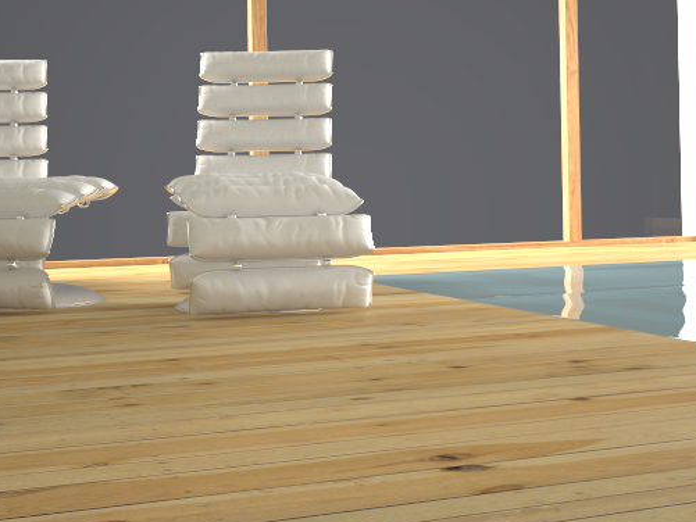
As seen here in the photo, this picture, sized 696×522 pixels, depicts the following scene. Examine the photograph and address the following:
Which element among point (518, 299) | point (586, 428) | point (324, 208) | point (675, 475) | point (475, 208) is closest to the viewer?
point (675, 475)

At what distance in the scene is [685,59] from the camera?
7.30 meters

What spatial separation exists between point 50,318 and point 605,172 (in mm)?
4174

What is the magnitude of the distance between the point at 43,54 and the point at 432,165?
2.15 m

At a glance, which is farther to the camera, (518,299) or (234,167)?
(234,167)

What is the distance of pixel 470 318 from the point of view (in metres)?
3.60

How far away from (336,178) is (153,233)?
1021 millimetres

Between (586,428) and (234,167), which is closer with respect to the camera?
(586,428)

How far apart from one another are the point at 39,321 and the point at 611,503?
2.48 meters

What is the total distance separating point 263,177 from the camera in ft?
13.5

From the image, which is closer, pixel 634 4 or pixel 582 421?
pixel 582 421

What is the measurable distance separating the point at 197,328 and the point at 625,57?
4.42m

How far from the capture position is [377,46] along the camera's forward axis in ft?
21.5

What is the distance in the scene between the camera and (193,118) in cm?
618

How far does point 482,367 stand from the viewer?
269cm

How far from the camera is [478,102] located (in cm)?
679

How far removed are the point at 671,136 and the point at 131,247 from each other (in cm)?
330

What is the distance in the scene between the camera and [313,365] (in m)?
2.75

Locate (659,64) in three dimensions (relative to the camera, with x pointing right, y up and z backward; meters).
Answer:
(1.85, 1.16, -7.23)

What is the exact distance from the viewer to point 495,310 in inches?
150

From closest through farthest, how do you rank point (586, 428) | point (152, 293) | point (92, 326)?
1. point (586, 428)
2. point (92, 326)
3. point (152, 293)

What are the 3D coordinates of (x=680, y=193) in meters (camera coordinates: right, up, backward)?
(1.98, 0.40, -7.34)

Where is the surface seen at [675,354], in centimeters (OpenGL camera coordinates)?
(75, -21, -283)
